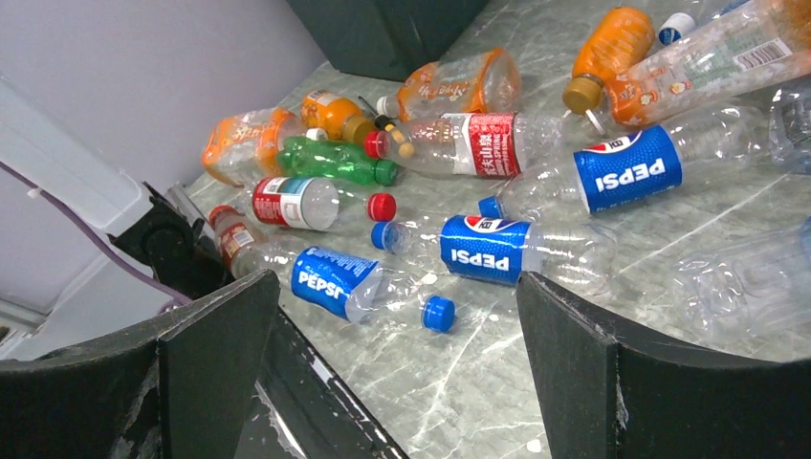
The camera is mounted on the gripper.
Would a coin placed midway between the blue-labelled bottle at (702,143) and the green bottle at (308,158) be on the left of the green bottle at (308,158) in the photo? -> No
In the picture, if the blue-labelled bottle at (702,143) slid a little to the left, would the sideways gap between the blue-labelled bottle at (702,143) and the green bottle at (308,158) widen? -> No
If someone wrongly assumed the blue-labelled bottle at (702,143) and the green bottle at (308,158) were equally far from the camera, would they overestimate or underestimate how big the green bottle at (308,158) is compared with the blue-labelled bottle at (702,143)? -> Underestimate
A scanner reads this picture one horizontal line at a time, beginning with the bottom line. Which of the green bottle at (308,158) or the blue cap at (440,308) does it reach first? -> The blue cap
